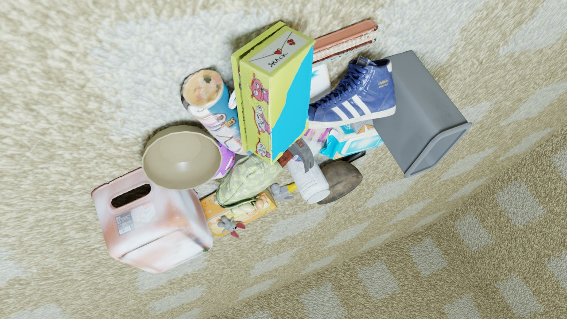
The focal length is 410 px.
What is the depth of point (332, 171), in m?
1.266
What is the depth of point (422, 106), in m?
0.884
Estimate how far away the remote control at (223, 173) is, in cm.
97.7
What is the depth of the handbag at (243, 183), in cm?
94.8
